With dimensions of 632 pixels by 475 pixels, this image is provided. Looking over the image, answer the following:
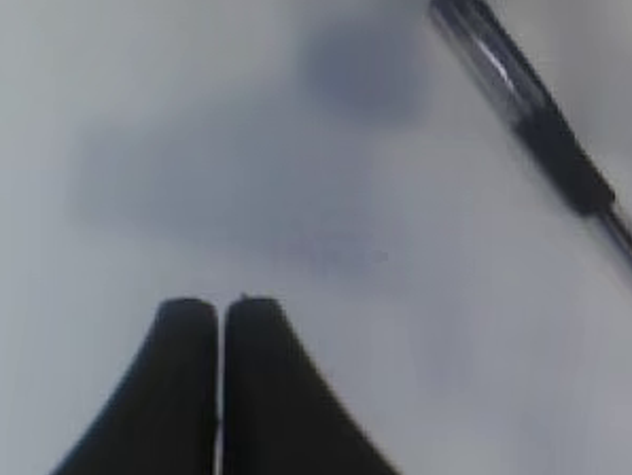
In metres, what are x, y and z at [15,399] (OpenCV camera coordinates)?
(-0.068, 0.037, 0.237)

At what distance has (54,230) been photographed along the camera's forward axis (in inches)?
9.43

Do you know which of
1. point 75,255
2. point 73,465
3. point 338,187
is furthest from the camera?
point 338,187

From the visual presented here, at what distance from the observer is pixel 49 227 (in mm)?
239

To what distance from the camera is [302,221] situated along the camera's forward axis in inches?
10.18

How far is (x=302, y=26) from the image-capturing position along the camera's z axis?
10.18 inches

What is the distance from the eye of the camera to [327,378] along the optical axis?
26.0cm

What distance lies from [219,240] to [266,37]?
0.052 meters

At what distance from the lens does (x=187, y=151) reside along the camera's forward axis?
0.249 metres

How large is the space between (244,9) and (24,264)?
0.268 feet

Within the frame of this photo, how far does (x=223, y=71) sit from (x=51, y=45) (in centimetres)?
4.2

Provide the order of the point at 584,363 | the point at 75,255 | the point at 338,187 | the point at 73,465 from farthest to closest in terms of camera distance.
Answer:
the point at 584,363
the point at 338,187
the point at 75,255
the point at 73,465

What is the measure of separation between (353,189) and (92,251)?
0.218 ft

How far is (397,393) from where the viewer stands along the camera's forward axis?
0.266 m

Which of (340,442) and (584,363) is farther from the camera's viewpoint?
(584,363)

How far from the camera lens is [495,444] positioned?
0.274 metres

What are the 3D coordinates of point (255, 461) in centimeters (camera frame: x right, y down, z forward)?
(-0.5, 1.8, 8.9)

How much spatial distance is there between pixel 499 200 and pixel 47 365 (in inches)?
4.73

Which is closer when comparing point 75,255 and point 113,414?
point 113,414

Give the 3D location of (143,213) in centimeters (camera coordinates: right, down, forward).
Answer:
(-4.1, -0.5, 24.6)

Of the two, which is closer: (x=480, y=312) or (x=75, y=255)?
(x=75, y=255)

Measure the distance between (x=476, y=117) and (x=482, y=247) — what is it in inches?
1.30

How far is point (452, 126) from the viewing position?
27.1 centimetres
